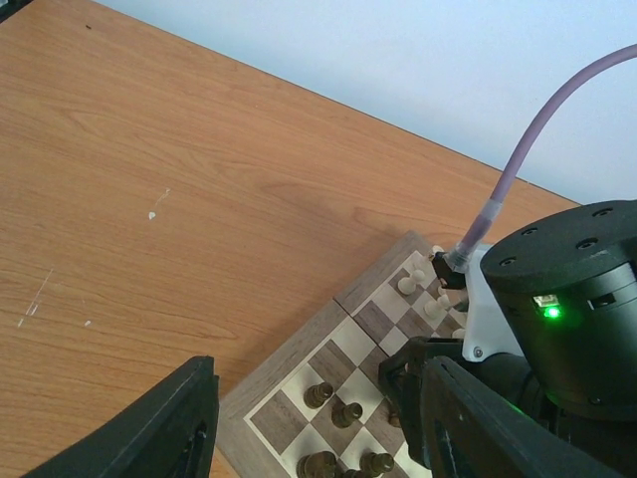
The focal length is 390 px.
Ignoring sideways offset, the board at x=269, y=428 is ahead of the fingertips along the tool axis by 11.2 cm.
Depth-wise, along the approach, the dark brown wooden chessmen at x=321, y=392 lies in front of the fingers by 12.3 cm.
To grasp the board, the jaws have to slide left.
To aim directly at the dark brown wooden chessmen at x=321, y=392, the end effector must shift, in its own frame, down.
